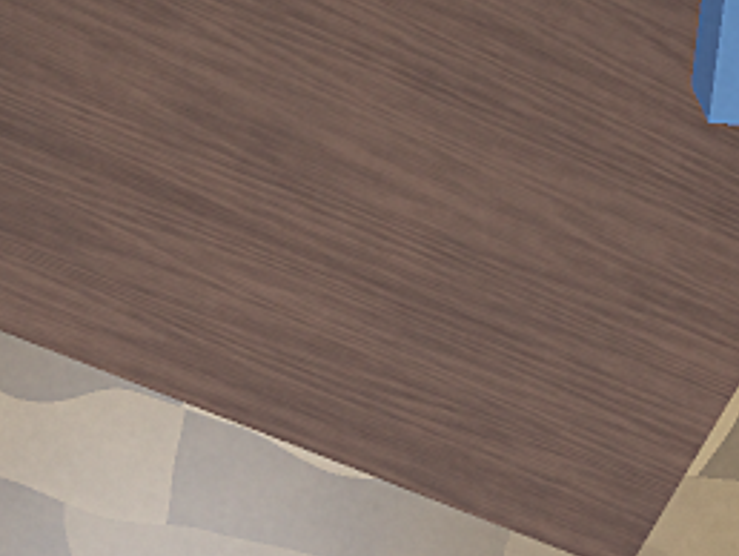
1. Checking: how far is pixel (302, 468) from my camera right now? Tell me briefly.
45.4cm.
2. Estimate the distance between the camera and pixel (723, 365). Tell me briefly.
I'd say 42.4cm.
3. In terms of depth, which comes first from the camera: pixel (116, 494) or pixel (591, 113)? Tell me briefly.
Pixel (591, 113).
